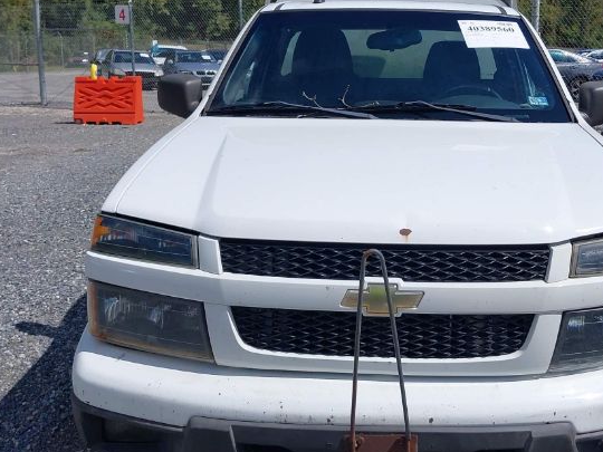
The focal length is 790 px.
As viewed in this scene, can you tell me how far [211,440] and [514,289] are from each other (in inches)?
39.2

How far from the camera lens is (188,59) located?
24814 millimetres

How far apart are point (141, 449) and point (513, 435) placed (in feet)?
3.79

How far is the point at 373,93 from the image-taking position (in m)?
3.75

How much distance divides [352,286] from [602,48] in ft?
55.1

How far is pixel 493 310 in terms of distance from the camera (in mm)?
2365

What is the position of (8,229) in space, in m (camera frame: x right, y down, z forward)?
(-2.47, 0.02, 6.93)

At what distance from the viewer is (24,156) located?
11410 millimetres

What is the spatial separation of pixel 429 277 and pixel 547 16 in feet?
47.4

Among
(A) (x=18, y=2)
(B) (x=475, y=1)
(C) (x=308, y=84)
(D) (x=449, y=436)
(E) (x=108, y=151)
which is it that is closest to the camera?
(D) (x=449, y=436)

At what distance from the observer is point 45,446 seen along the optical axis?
347 cm

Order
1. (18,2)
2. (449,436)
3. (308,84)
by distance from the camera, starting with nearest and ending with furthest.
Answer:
(449,436)
(308,84)
(18,2)

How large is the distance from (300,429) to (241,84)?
6.65 ft

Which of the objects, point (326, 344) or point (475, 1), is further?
point (475, 1)

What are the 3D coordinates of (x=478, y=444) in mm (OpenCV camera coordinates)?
(511, 630, 2290)

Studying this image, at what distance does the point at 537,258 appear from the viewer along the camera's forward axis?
2.38 metres

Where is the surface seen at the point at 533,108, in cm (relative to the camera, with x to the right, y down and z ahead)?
(107, -54, 358)

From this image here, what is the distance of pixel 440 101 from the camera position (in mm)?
3659

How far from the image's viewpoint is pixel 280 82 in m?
3.86

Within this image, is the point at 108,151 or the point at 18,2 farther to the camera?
the point at 18,2

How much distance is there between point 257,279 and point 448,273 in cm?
57

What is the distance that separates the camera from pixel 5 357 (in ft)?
14.2

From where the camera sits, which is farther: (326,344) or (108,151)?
(108,151)
